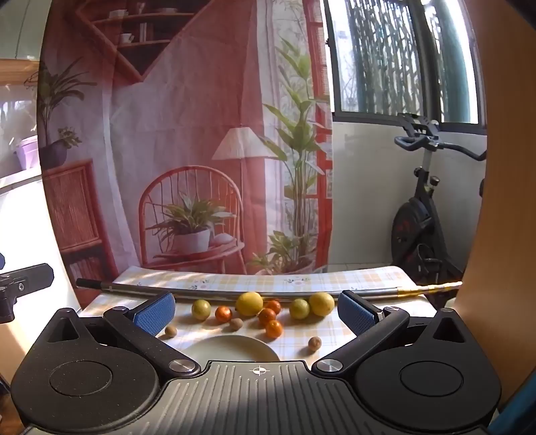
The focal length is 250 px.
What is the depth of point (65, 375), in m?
0.041
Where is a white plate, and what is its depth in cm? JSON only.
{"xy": [220, 348], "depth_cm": 46.3}
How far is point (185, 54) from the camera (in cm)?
70.1
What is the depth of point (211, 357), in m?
0.444
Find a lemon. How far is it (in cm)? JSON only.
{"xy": [248, 306], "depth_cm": 55.0}
